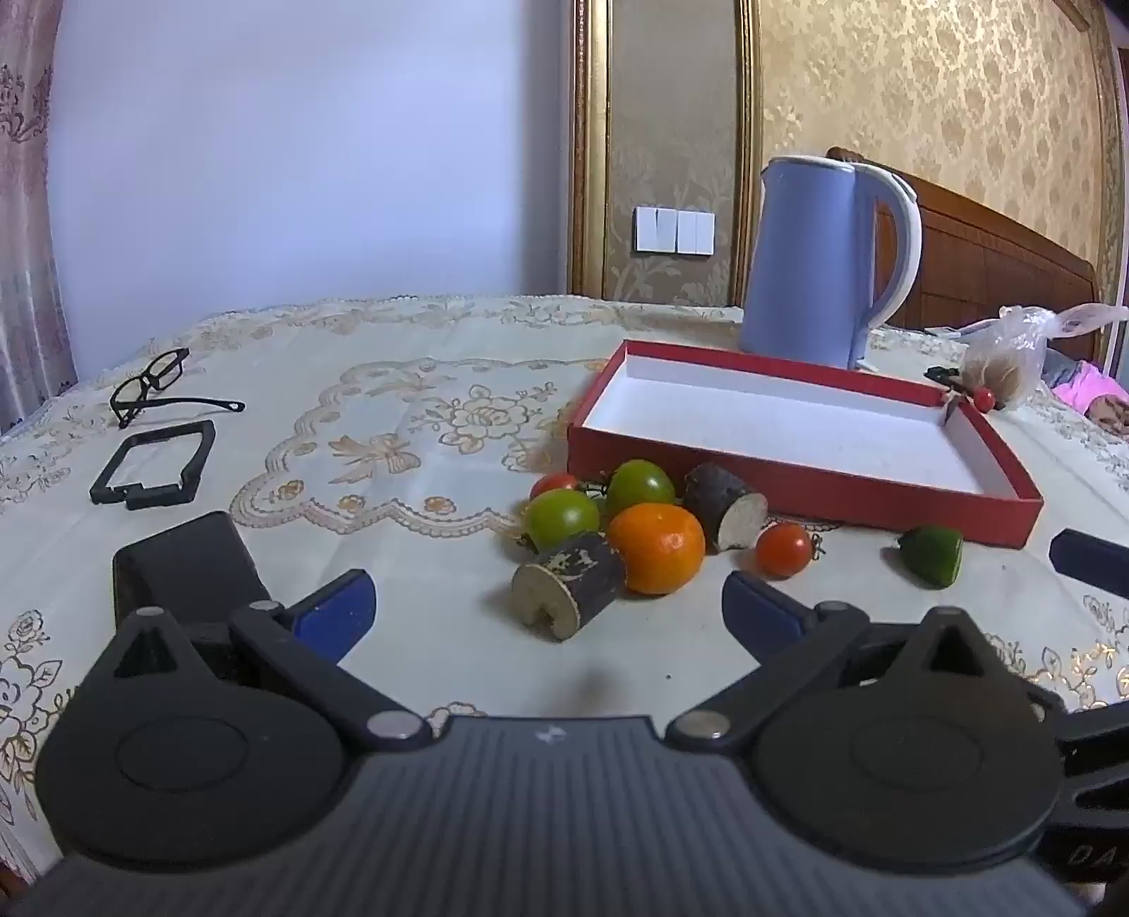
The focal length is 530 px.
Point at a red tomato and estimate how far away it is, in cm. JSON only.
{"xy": [554, 482], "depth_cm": 26.8}
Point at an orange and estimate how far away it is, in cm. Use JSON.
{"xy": [660, 539], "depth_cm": 21.7}
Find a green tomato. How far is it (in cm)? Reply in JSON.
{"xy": [554, 517], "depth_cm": 23.6}
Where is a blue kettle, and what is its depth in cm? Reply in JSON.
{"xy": [813, 307], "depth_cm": 48.1}
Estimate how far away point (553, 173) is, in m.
0.976
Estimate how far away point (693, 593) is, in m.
0.226
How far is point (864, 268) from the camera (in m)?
0.458
